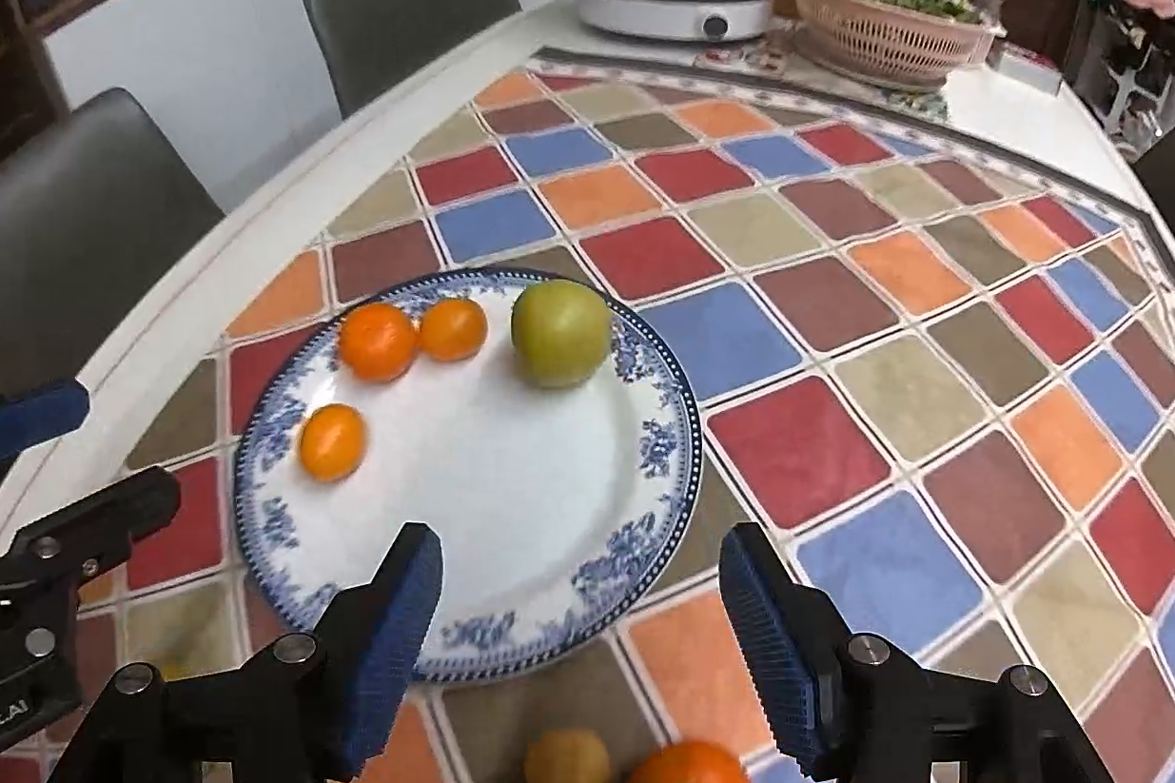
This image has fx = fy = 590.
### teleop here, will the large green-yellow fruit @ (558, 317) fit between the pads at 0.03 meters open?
No

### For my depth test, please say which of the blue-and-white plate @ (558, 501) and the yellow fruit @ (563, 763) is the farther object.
Of the two, the blue-and-white plate @ (558, 501) and the yellow fruit @ (563, 763), the farther is the blue-and-white plate.

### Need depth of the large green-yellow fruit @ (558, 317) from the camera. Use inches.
The distance between the lens and the large green-yellow fruit @ (558, 317) is 9.9 inches.

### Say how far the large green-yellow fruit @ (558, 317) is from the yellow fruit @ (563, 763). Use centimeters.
Measured point to point, the large green-yellow fruit @ (558, 317) and the yellow fruit @ (563, 763) are 17.6 centimeters apart.

